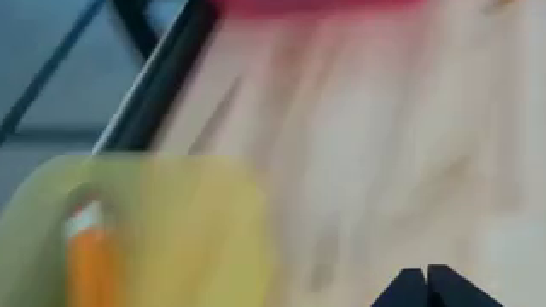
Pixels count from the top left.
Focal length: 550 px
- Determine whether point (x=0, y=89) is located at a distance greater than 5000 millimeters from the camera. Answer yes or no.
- no
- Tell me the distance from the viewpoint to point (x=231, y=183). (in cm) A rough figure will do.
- 27 centimeters
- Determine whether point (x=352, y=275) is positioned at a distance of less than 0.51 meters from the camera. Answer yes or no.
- yes
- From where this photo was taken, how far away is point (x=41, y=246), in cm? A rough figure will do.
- 31 centimeters
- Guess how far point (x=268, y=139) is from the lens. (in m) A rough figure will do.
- 0.38 meters
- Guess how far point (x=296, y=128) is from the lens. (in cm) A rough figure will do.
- 38 centimeters
